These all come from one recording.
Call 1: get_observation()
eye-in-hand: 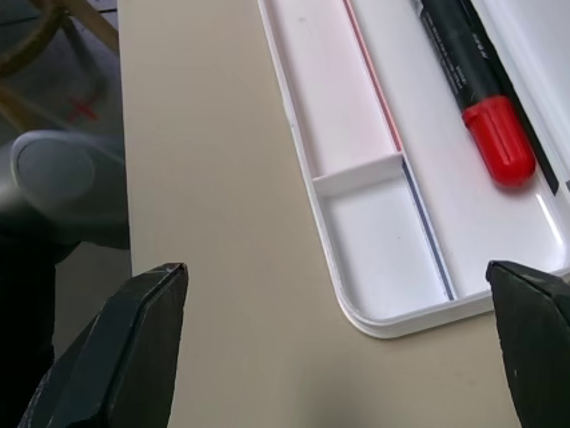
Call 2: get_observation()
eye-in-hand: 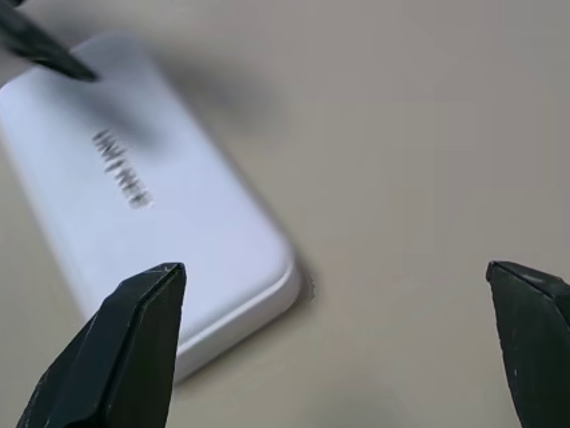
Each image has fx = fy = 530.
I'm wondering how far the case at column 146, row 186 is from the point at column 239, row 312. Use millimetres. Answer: 87 millimeters
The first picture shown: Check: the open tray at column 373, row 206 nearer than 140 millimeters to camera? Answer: No
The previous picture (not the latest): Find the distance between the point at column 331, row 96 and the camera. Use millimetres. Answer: 229 millimeters
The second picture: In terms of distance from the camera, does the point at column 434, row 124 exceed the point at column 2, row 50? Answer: No
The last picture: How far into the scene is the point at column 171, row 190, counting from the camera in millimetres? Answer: 264 millimeters
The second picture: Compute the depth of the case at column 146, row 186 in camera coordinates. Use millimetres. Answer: 267 millimeters
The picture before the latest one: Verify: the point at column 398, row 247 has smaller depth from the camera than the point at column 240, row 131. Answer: Yes
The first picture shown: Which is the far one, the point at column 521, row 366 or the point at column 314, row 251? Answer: The point at column 314, row 251
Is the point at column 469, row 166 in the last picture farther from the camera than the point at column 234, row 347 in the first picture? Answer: Yes
